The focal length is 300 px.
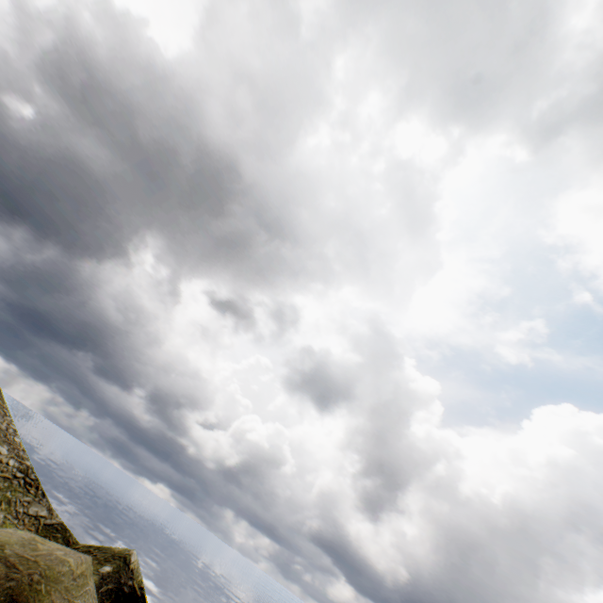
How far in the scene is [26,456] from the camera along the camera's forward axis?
3531 cm

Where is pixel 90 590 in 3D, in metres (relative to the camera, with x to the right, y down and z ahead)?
(-10.03, 13.75, 14.36)

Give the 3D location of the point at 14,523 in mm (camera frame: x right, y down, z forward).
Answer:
(-27447, 21227, 28844)

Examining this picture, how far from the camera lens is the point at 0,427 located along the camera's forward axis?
35.2 meters

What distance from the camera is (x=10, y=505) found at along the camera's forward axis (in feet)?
97.7

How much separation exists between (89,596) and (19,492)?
26.7 meters

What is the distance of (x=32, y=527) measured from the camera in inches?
1163

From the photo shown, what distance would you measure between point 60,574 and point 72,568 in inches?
28.5

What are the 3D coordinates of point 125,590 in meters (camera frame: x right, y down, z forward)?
(-16.18, 26.59, 27.77)

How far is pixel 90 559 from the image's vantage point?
1554 centimetres

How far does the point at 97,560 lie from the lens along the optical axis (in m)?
28.7

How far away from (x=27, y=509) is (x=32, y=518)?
114 cm

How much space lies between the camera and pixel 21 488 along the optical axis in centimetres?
3177

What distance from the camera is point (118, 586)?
27.5m

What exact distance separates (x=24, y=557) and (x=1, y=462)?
28299 millimetres

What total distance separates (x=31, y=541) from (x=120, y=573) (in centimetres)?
1992

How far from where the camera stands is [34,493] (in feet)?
106
